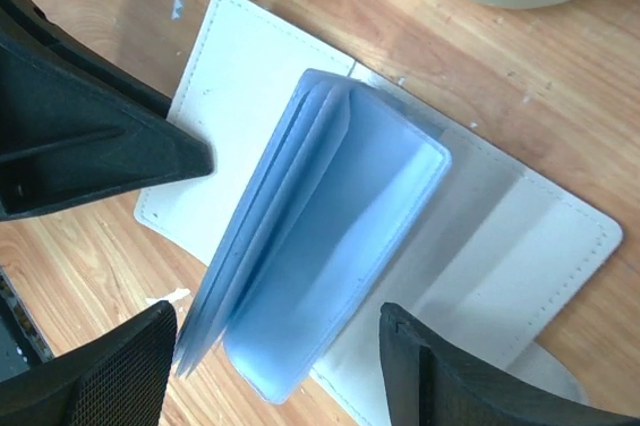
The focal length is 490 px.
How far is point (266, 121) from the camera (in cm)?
18.5
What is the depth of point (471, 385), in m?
0.082
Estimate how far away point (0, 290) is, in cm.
35.4
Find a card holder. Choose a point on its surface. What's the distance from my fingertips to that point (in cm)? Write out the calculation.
Where the fingertips would meet: pixel (277, 314), depth ≈ 14.9 cm
Card holder: pixel (352, 167), depth ≈ 13.5 cm
Forward = object depth - fingertip depth = 13.5 - 14.9 = -1.4 cm
Right of the fingertips ≈ 2.2 cm
Down from the fingertips ≈ -4.2 cm
Distance = √(forward² + right² + down²) = √((-1.4)² + 2.2² + (-4.2)²) = 4.9 cm
